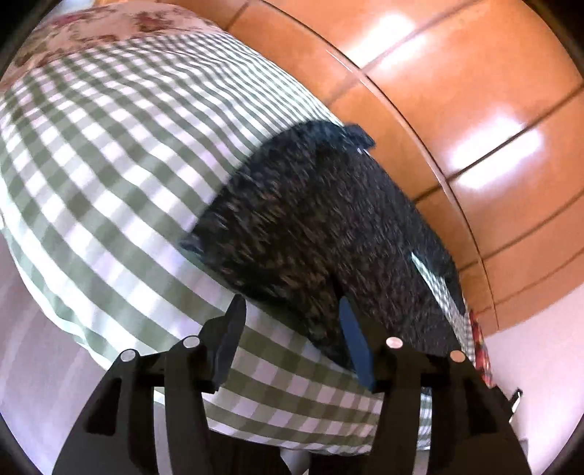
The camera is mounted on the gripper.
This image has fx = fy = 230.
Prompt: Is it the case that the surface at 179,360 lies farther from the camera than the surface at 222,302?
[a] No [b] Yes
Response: [a] No

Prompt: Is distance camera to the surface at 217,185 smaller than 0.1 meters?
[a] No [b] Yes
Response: [a] No

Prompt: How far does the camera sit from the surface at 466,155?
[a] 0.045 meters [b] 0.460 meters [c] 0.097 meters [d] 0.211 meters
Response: [b] 0.460 meters

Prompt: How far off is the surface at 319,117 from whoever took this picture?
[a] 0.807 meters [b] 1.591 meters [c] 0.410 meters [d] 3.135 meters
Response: [c] 0.410 meters

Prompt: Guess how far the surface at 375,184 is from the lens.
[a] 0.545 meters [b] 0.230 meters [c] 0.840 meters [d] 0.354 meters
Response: [d] 0.354 meters

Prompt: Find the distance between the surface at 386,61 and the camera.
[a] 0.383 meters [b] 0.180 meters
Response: [a] 0.383 meters

